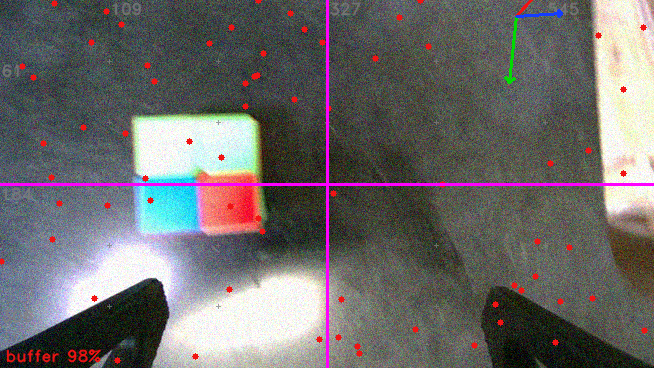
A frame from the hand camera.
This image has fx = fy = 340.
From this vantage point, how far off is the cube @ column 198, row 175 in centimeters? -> about 14.1 centimeters
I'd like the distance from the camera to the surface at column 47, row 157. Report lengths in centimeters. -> about 17.7 centimeters
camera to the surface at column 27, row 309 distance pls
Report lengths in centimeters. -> about 17.2 centimeters
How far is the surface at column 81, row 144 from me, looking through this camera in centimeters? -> about 18.0 centimeters
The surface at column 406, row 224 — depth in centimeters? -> about 21.2 centimeters
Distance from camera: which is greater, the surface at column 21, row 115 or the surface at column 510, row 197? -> the surface at column 510, row 197
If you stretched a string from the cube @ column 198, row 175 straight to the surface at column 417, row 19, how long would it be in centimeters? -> about 17.2 centimeters
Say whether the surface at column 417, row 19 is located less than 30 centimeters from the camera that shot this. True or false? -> true
